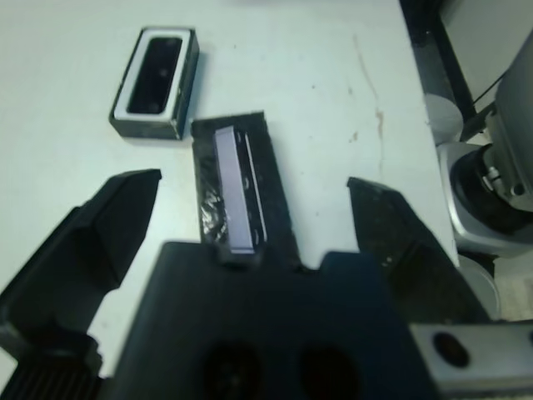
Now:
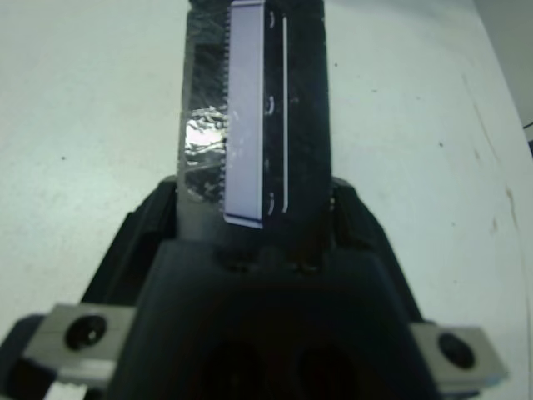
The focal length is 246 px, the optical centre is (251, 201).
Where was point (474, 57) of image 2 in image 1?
[373, 18]
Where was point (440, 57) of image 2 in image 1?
[337, 25]
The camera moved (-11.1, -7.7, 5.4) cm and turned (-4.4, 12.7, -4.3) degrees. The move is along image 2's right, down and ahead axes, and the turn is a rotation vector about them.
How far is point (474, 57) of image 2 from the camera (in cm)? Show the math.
Match in image 1: (373, 18)
Lens distortion: too large to triangulate
Depth by eye ≈ 21.0 cm
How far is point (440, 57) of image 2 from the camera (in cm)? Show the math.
Match in image 1: (337, 25)
Lens distortion: small
Without the rotation = (337, 25) rotated by (4.4, -12.7, 4.3) degrees = (296, 11)
Parallax in x = 296 − 440 = -144 px
Pixels from centre = 296 − 251 = 45 px
Depth = (focal length × move right − pixels from centre × move ahead) / parallax = (246 × (-11.1) − 45 × 5.4) / (-144) = (-2730.6 − 243) / (-144) = -2973.6 / (-144) = 20.6 cm
